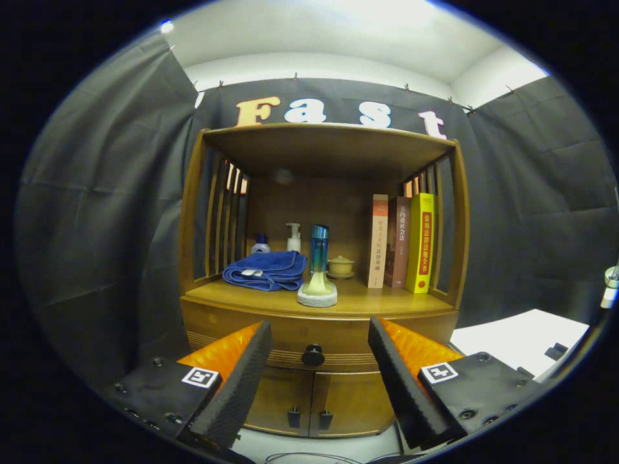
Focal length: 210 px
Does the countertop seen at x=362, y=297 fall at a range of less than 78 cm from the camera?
Yes.
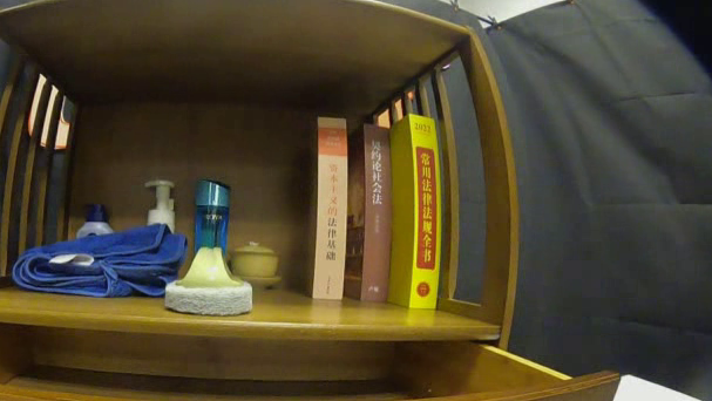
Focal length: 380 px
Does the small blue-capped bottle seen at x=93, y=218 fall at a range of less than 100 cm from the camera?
Yes.
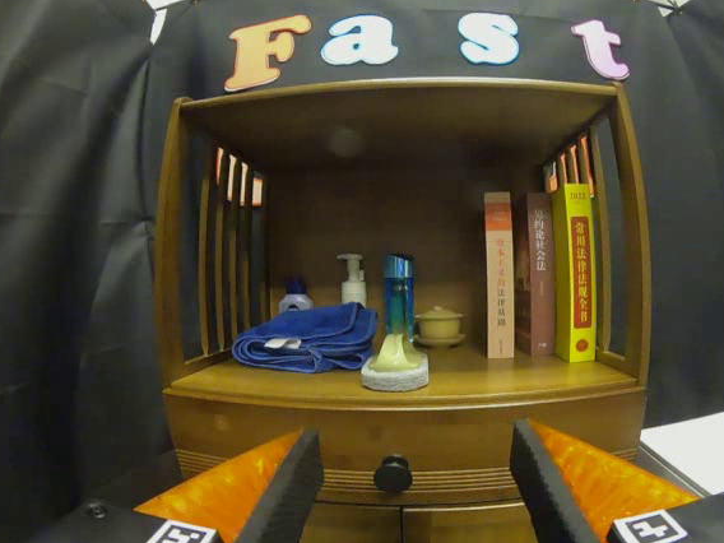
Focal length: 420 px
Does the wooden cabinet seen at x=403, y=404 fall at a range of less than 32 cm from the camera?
No.
